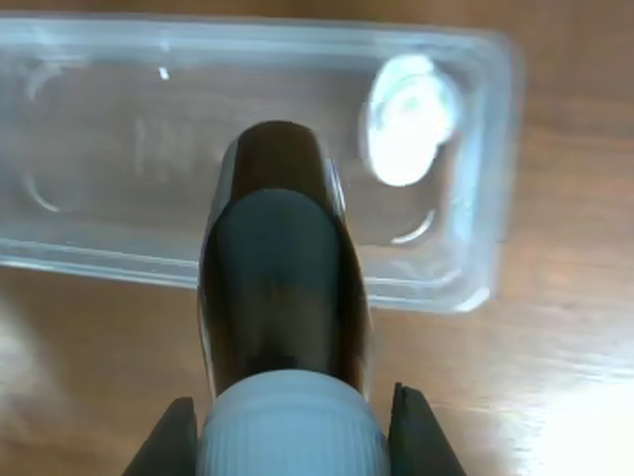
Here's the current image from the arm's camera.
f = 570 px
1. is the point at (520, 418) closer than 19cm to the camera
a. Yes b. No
b
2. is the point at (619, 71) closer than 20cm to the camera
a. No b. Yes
a
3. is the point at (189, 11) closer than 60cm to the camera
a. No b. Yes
b
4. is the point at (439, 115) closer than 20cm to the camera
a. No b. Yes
a
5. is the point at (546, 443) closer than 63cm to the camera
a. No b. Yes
b
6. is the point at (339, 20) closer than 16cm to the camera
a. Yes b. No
b
